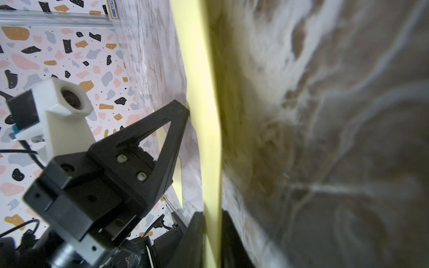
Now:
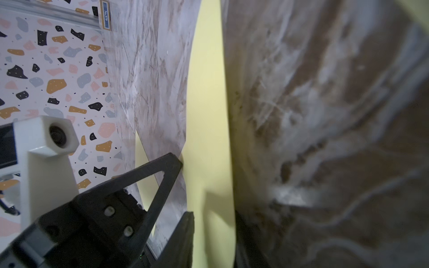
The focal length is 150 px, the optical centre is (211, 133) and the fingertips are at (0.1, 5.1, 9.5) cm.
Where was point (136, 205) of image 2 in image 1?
[152, 161]
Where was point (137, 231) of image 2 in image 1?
[150, 176]
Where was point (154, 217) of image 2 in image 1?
[168, 163]
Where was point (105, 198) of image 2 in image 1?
[117, 147]
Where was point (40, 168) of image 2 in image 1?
[59, 127]
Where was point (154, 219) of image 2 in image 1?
[167, 166]
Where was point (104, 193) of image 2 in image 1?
[115, 141]
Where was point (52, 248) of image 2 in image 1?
[68, 182]
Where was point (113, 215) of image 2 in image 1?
[126, 161]
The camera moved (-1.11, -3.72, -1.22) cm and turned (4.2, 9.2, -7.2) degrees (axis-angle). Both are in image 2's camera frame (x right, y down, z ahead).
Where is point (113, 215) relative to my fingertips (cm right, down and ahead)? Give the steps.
Match in image 1: (126, 161)
Lens distortion: small, but non-square pixels can throw off triangulation
Depth by eye ~ 12.0 cm
Right of the camera ~ -7.9 cm
Down from the camera ~ 6.1 cm
From the fingertips = (right, down, depth) - fingertips = (-7.9, 6.1, 12.0) - (0.1, 5.1, 9.5) = (-8.0, 1.0, 2.5) cm
Between the fingers? no
